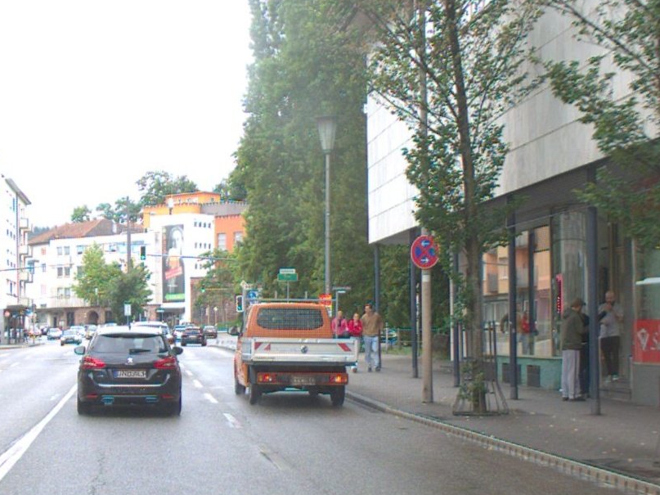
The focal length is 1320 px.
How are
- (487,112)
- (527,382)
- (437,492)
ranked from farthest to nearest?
(527,382)
(487,112)
(437,492)

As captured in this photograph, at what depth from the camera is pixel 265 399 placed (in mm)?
24528

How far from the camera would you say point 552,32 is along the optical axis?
885 inches

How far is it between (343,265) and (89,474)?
42881 millimetres

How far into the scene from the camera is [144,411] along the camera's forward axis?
23.7m

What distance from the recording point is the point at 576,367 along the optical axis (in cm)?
2430

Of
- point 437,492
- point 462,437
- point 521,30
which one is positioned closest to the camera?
point 437,492

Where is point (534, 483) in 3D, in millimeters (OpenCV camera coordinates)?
(2048, 2269, 13424)

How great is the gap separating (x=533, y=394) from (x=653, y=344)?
392cm

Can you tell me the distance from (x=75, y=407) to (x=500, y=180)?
29.7 feet

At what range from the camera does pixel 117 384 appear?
69.3 ft

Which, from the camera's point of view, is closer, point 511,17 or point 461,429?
point 461,429

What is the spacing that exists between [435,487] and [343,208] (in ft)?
138

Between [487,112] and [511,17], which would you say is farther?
[487,112]

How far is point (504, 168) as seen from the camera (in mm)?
25272

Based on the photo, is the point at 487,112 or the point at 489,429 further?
the point at 487,112

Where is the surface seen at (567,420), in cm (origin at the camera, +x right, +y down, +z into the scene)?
(355, 248, 2009)

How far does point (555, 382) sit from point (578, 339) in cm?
357

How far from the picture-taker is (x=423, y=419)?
21463mm

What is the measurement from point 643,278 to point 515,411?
12.3 ft

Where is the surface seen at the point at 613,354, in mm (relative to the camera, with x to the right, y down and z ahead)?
(5301, 1929, 25325)

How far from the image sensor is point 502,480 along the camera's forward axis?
1348 cm

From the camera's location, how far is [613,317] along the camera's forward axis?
25419mm
